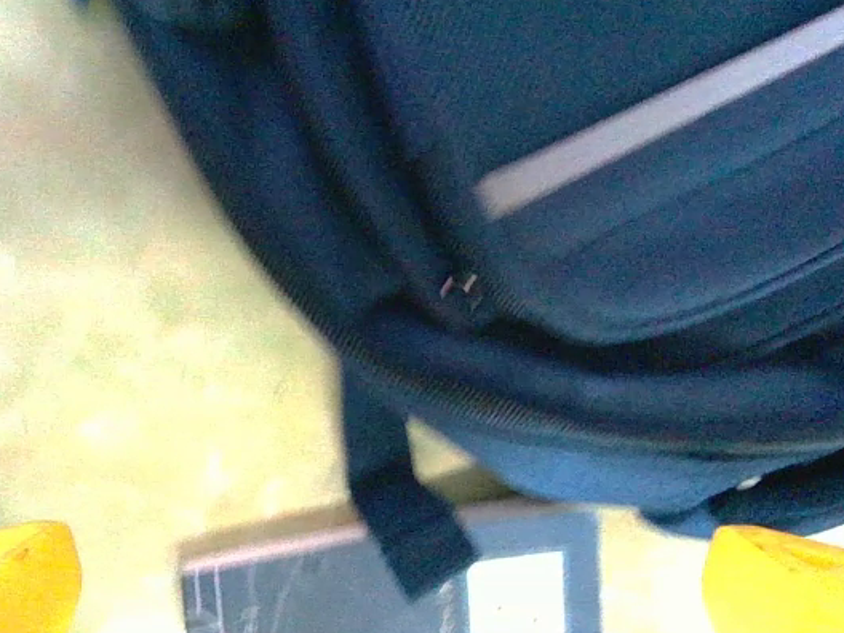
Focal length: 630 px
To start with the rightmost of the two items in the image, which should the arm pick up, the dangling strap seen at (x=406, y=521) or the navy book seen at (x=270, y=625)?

the dangling strap

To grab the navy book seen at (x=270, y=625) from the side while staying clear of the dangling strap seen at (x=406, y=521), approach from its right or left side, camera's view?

left

